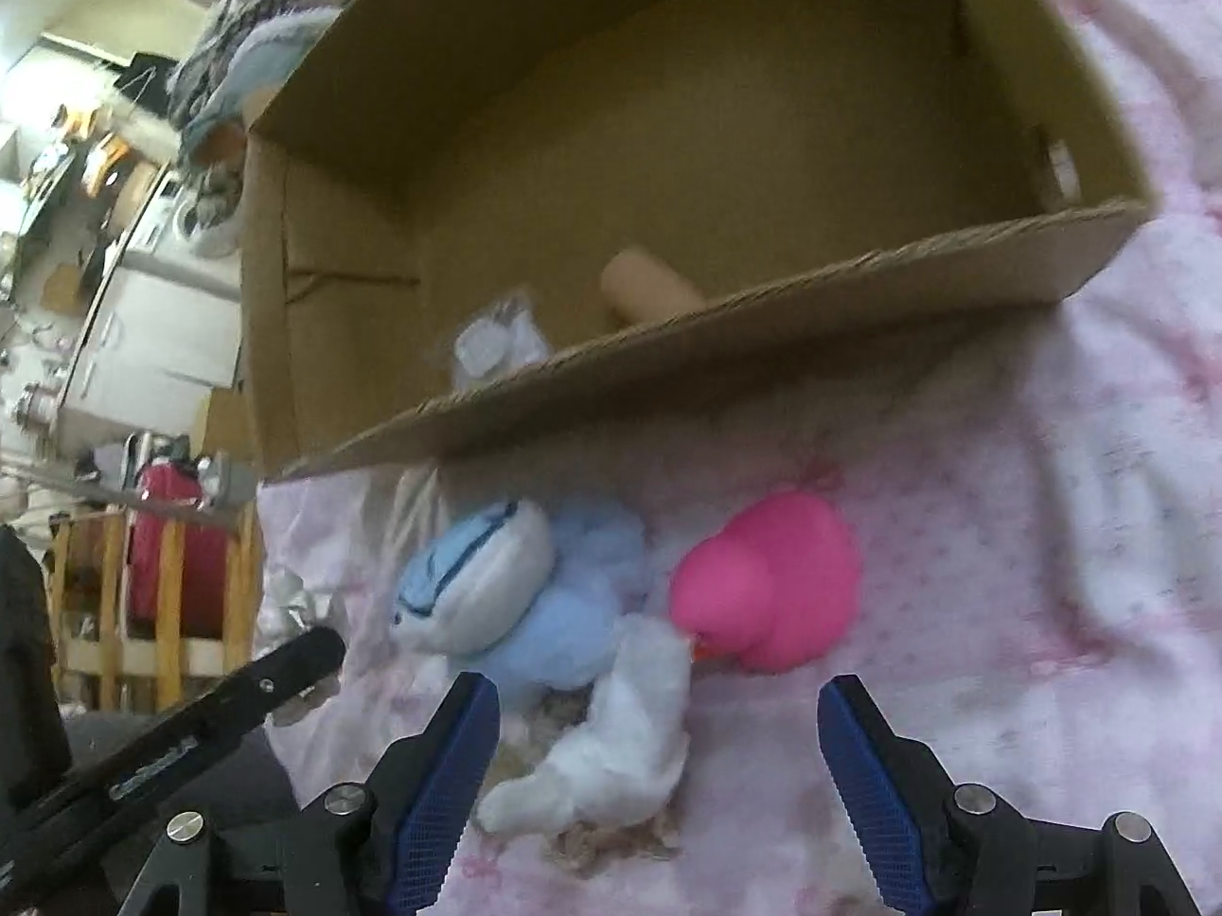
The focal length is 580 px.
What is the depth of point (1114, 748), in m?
0.096
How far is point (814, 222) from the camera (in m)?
0.169
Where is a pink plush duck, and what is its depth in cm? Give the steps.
Position in the image: (767, 595)
Opposite edges: (696, 647), (851, 531)
Apparent span = sqrt((851 - 696)**2 + (647 - 531)**2) = 194 px
True span ~ 4.9 cm
Distance from the camera = focal length * true span / apparent span = 580 * 4.9 / 194 = 14.6 cm
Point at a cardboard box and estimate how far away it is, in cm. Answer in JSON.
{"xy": [814, 91], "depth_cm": 15.7}
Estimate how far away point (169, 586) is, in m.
1.170
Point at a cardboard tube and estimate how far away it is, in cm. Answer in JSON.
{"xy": [646, 291], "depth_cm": 19.4}
